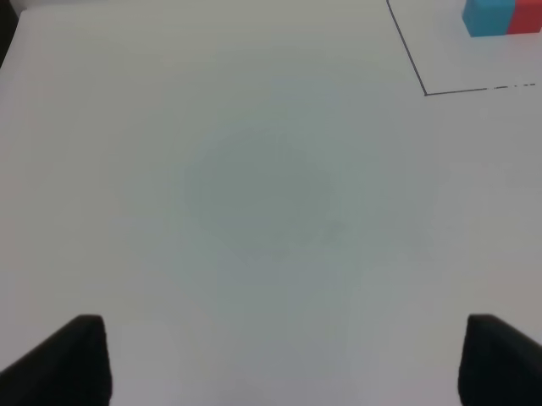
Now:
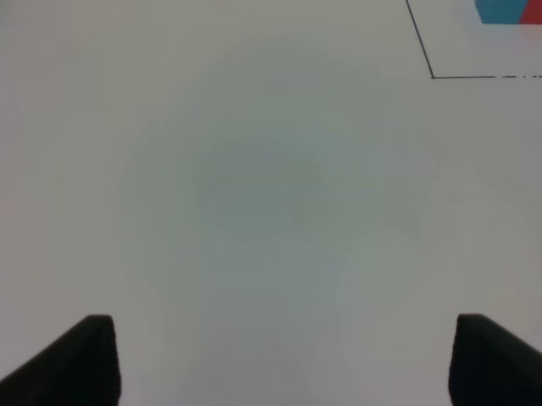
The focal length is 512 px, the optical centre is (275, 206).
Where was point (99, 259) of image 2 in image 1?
[113, 295]
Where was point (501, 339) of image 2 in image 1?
on the gripper
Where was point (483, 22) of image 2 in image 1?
[471, 35]
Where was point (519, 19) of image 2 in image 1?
[507, 30]
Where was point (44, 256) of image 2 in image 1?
[60, 296]
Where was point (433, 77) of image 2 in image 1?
[425, 94]
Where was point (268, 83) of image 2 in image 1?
[266, 111]
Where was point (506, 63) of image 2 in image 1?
[496, 74]
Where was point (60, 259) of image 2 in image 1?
[75, 297]
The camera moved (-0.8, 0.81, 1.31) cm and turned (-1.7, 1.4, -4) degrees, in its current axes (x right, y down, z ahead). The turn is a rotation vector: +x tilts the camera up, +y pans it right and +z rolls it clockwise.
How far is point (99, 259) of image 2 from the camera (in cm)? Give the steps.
Same point in image 1: (113, 295)
Lens distortion: small
Without the rotation = (113, 295) rotated by (1.7, -1.4, 4) degrees = (95, 268)
Disparity in y = 268 - 259 = 9 px, too small to triangulate
Depth ≈ 39.0 cm
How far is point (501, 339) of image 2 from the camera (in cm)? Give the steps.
Same point in image 1: it moves with the camera, so can't triangulate
Depth ≈ 10.6 cm
